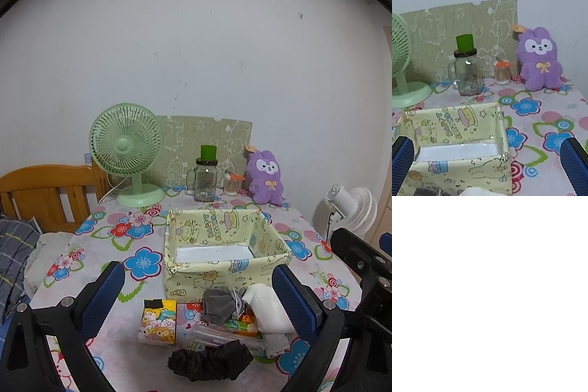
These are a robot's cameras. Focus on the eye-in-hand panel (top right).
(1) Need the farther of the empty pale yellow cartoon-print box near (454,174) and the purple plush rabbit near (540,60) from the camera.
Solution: purple plush rabbit
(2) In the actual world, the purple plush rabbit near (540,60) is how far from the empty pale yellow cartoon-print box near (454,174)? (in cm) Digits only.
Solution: 46.1
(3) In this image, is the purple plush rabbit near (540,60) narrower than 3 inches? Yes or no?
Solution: No
